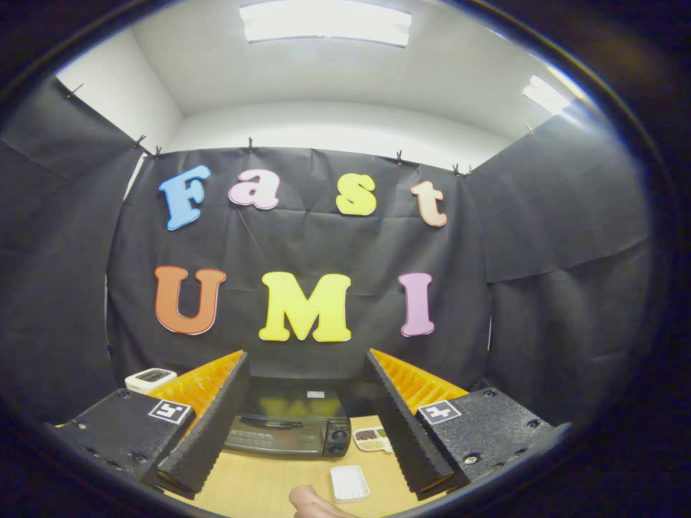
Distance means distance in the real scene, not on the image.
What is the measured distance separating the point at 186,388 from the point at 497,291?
1.22 m

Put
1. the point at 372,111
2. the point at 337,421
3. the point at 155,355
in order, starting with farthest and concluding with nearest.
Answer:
the point at 372,111
the point at 155,355
the point at 337,421

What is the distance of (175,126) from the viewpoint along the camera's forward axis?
54.42 inches

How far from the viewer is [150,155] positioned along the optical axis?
0.80 metres

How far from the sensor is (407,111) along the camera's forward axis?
1797 millimetres

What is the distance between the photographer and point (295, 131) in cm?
150.5

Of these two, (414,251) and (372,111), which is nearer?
(414,251)

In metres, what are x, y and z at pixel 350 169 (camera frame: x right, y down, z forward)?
(0.037, -0.515, 1.086)

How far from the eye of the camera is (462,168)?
127.6 cm

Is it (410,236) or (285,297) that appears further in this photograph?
(410,236)

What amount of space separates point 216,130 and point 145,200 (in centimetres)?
117.3

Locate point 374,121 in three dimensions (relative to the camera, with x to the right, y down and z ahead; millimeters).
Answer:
(308, -1363, 1656)

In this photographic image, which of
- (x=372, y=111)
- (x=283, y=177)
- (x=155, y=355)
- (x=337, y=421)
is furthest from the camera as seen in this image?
(x=372, y=111)

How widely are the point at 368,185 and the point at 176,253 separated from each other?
0.94 meters

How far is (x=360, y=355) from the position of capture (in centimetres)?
81.1

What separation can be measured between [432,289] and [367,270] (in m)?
0.31

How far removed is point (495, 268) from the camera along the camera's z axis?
0.98 m

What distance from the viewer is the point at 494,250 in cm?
99.8

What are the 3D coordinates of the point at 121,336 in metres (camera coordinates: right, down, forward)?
(-0.915, 0.377, 0.555)

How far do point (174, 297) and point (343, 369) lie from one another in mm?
727

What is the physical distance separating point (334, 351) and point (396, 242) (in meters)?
0.58

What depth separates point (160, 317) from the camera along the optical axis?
2.143ft
